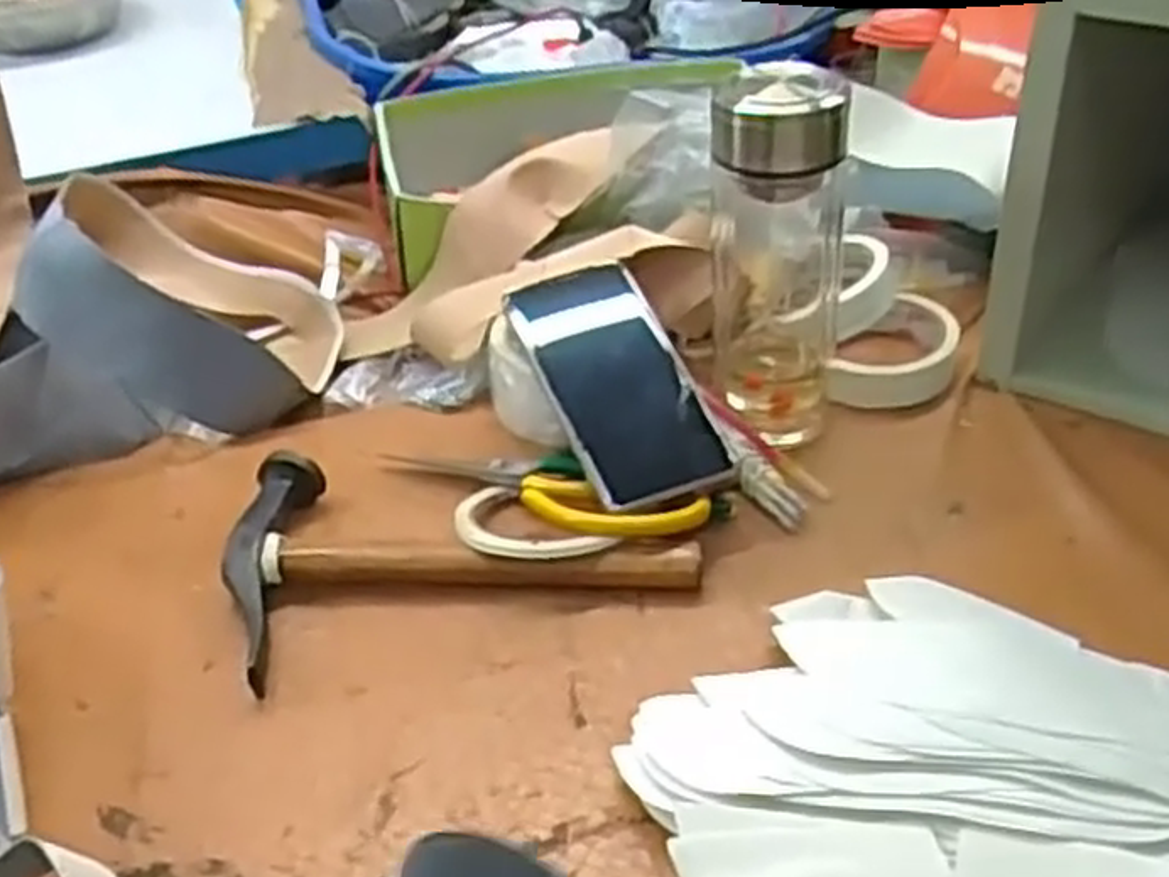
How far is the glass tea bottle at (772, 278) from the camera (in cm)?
66.6
